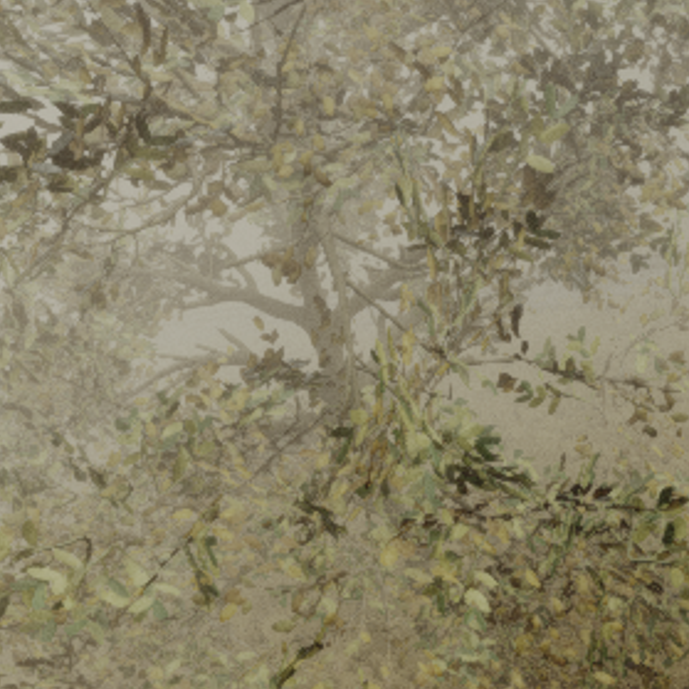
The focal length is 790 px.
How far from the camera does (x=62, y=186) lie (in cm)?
465

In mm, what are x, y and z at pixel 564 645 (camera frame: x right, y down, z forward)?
(2280, 3112, 7617)

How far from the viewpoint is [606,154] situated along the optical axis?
698 cm

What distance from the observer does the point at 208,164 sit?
21.6 feet

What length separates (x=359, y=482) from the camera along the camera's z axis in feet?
18.7

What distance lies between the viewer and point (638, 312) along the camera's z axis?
78.7ft

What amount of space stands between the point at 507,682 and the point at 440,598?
4.72 metres

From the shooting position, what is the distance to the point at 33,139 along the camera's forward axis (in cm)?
441

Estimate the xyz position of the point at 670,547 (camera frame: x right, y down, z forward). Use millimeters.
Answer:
(2271, 1408, 5156)

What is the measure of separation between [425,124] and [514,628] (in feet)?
16.1

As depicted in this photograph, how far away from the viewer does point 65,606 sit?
14.4ft

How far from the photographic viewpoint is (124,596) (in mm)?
4584

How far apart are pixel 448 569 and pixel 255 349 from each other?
91.7 feet

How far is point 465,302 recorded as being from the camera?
4645 millimetres

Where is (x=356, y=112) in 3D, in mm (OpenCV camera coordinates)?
(102, -1304, 4840)
